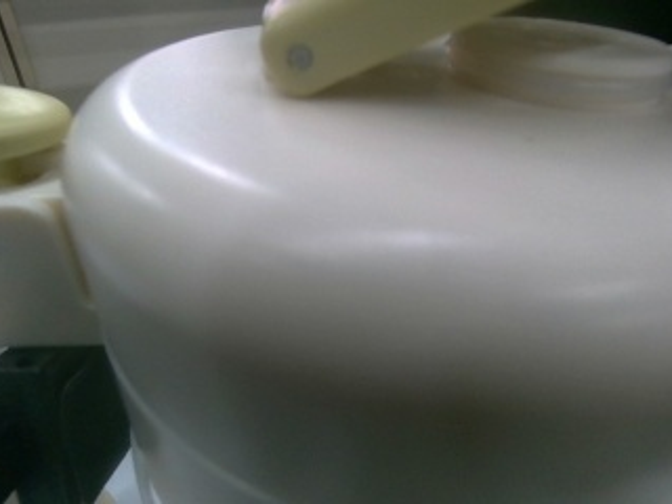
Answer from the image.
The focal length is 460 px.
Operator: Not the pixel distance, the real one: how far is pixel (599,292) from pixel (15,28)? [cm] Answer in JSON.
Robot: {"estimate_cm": 138.8}
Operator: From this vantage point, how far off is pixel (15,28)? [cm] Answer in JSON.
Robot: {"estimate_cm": 105.9}
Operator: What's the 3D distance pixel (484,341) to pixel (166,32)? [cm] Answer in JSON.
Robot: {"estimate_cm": 147.5}
